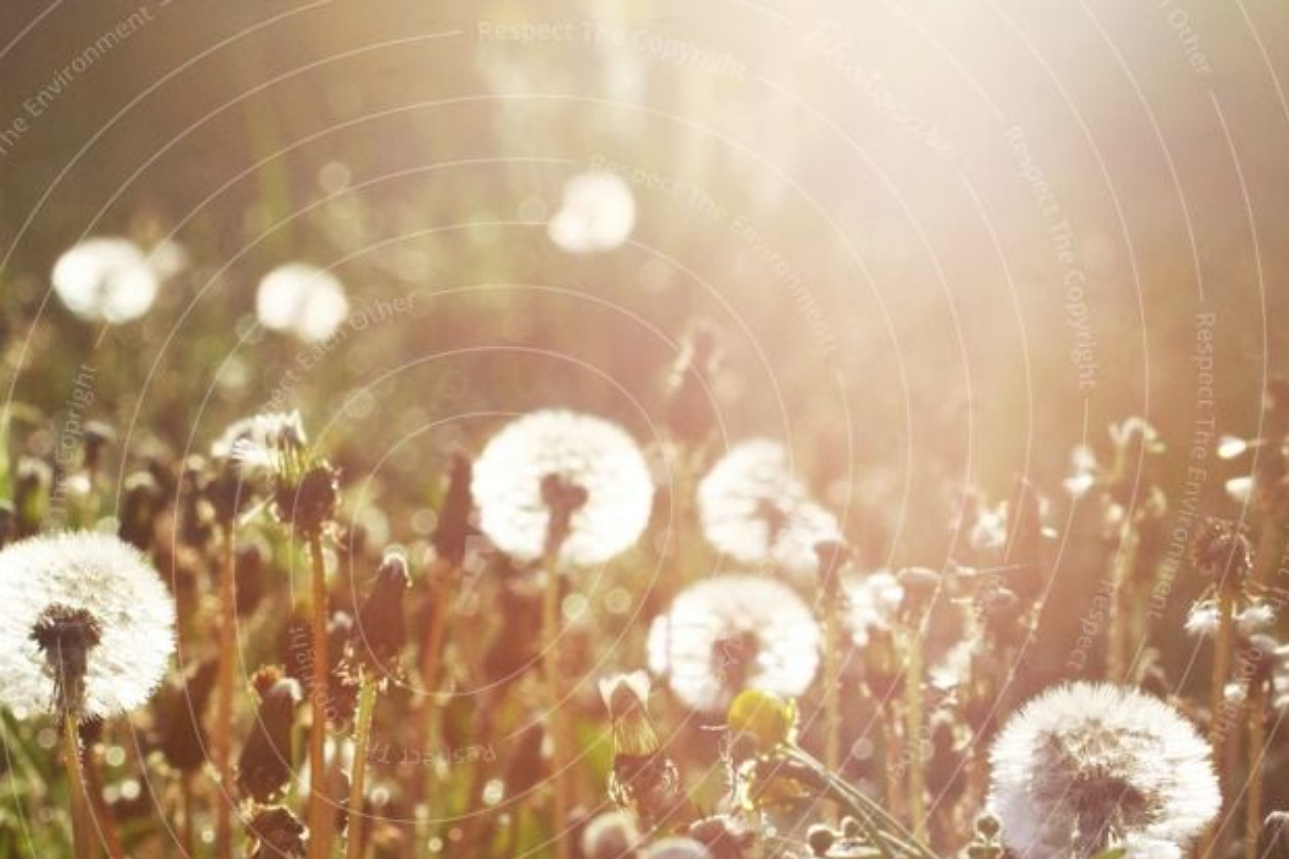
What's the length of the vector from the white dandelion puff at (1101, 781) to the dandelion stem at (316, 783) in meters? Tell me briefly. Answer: About 0.157 metres.
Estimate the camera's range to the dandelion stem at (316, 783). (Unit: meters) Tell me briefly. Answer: It's 0.477 metres away.
